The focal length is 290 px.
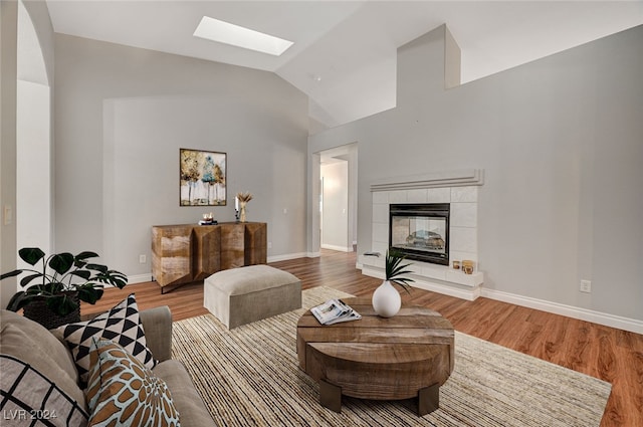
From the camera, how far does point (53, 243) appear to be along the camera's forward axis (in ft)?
11.7

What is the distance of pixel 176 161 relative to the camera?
14.9 ft

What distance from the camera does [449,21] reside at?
380 centimetres

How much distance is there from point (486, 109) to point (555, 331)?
253 centimetres

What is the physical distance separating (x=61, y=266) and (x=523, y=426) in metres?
2.54

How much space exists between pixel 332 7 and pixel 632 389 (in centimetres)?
475

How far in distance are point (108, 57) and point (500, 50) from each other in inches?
218

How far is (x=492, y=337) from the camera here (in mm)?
2516

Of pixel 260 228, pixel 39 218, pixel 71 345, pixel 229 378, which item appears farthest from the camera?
pixel 260 228

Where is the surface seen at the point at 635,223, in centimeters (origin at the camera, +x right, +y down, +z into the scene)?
(286, 9, 260)

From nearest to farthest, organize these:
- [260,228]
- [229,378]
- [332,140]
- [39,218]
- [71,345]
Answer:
[71,345]
[229,378]
[39,218]
[260,228]
[332,140]

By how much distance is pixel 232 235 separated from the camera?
4391 millimetres

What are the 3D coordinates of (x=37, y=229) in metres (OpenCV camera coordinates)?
(-3.30, 0.19, 3.32)

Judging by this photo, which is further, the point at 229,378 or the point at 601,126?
the point at 601,126

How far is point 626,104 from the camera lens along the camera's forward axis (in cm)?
266

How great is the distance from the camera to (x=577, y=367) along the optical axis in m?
2.04

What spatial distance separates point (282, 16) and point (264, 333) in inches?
157

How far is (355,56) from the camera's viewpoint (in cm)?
486

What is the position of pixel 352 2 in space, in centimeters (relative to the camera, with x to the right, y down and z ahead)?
(41, -280, 379)

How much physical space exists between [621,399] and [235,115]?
564 centimetres

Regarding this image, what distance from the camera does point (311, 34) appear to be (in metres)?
4.41

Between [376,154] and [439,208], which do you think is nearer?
[439,208]

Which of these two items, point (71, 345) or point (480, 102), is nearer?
point (71, 345)
